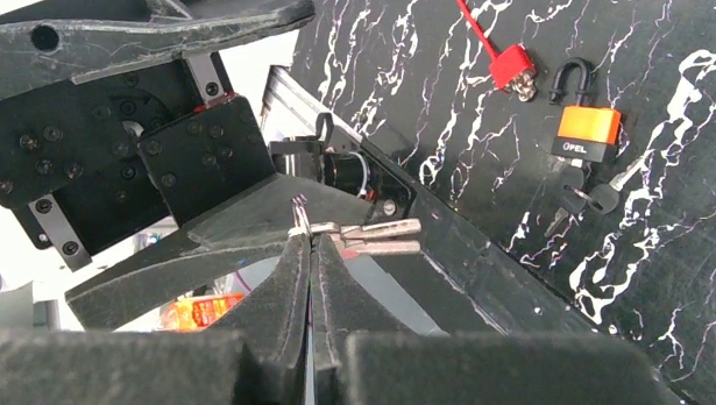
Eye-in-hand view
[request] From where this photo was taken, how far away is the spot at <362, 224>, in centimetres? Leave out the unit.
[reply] 16.3
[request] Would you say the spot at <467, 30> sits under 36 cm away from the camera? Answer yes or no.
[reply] No.
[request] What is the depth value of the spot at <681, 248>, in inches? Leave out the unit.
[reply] 14.9
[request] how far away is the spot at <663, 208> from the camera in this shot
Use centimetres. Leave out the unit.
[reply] 38.7
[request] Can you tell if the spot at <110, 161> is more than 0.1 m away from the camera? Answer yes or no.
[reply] Yes.
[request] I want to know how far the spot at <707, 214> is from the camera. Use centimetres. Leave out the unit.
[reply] 36.4
